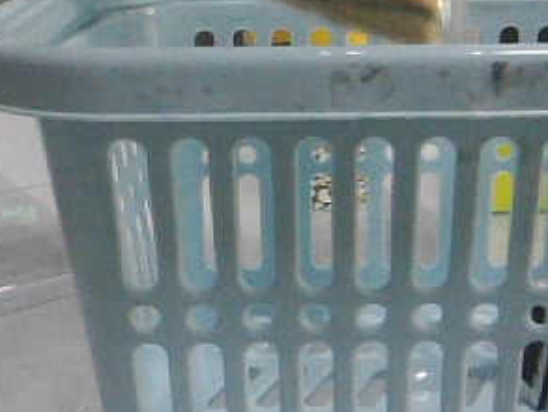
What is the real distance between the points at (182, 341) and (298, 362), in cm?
4.0
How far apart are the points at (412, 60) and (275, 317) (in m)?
0.103
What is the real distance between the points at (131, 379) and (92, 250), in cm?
5.0
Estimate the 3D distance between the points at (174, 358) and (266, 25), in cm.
20.9
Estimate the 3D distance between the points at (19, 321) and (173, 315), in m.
0.229
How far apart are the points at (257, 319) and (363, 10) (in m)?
0.210
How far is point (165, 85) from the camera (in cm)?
25.3
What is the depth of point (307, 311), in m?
0.310
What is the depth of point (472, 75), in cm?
25.3
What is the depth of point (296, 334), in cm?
31.4
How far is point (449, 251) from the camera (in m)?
0.298
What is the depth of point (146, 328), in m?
0.312
